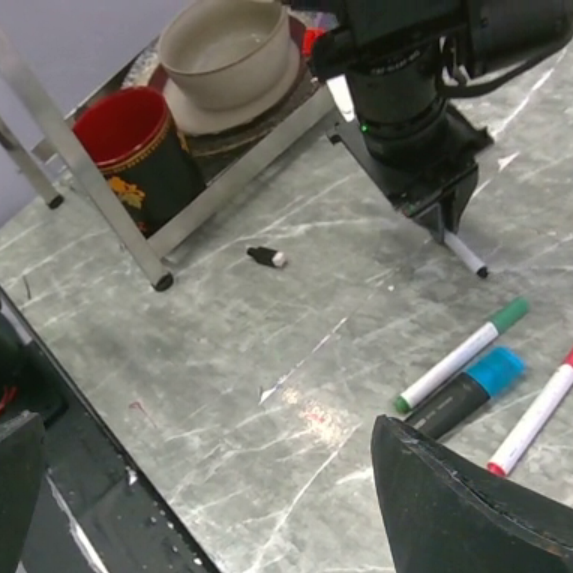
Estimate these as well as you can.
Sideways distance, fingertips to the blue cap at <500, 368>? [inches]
right by 7.6 inches
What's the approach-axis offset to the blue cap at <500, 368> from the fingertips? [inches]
6.8 inches
